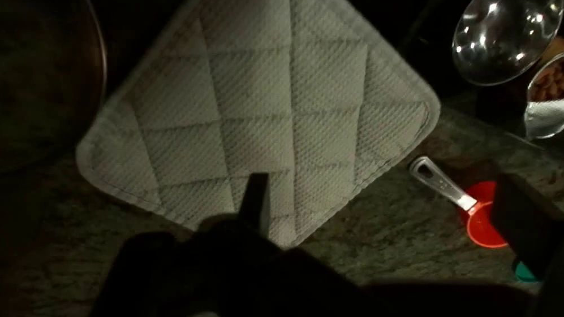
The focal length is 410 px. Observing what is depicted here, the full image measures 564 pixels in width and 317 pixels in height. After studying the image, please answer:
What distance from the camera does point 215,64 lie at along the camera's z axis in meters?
0.259

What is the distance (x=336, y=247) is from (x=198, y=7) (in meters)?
0.259

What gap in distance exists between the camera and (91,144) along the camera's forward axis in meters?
0.277

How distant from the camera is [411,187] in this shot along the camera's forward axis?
0.369 metres

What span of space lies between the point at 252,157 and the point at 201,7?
0.369 ft

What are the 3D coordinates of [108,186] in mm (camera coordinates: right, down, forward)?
(-122, 19, 299)

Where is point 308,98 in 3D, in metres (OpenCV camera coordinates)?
(0.018, -0.042, 0.288)

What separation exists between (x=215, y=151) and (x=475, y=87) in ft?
1.050

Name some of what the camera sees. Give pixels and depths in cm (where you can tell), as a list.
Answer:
- orange pot (484,225)
- lid (16,59): 24.1 cm
- raised desk (371,245): 41.1 cm

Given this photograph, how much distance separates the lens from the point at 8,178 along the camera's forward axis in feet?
0.951

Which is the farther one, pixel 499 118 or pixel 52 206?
pixel 499 118

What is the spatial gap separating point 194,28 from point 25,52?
9.5cm

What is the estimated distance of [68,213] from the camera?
0.317 meters

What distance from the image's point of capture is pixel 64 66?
248mm

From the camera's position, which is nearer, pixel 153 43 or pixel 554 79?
pixel 153 43

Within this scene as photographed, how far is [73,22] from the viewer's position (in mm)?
233

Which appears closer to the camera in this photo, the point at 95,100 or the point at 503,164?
the point at 95,100

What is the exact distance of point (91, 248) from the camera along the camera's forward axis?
1.124 feet
